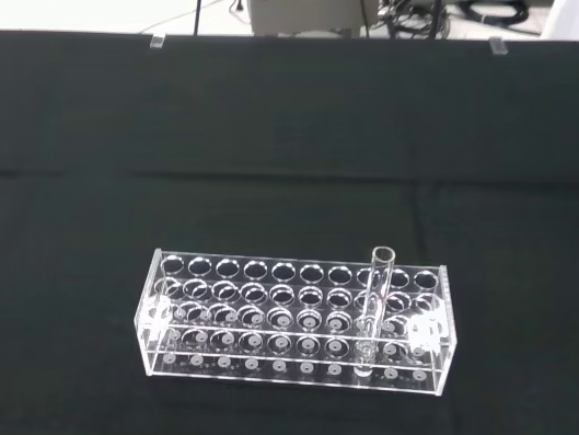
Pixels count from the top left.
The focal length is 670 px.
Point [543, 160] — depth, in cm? Maybe 80.6 cm.
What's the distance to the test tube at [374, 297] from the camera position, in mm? It's about 516 mm away.
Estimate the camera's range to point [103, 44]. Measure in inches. Roughly 38.7 in from the viewpoint.
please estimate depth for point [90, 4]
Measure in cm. The camera is 254.7 cm from point [90, 4].
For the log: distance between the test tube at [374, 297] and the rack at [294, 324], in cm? About 7.6 cm apart.
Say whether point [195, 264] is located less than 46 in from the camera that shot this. yep
